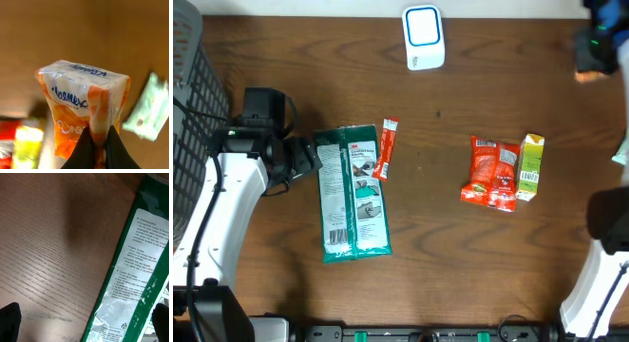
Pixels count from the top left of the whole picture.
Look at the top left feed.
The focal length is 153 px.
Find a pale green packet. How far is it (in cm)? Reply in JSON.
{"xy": [150, 107], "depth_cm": 34.9}
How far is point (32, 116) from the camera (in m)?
0.31
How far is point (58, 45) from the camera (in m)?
0.30
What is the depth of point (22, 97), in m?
0.30
